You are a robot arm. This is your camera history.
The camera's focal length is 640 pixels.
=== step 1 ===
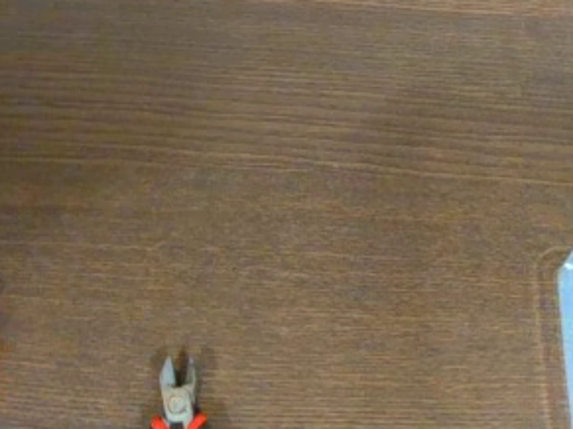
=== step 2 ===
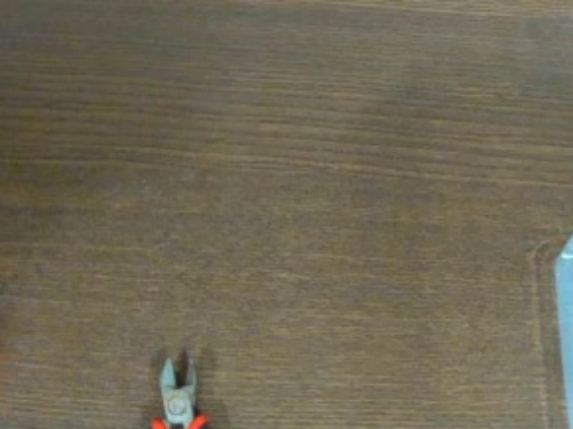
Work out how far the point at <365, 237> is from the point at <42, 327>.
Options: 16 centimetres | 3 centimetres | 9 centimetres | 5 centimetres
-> 16 centimetres
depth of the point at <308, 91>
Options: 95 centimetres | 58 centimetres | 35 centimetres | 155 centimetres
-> 35 centimetres
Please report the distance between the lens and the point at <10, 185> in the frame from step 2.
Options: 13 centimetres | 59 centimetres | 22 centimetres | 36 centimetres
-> 36 centimetres
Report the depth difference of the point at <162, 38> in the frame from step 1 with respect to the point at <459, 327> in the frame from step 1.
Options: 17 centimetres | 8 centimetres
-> 8 centimetres
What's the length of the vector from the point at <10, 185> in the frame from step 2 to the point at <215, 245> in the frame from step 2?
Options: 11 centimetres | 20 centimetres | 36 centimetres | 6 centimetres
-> 11 centimetres
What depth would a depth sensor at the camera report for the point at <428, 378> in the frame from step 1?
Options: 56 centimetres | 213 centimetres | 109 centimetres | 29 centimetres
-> 29 centimetres
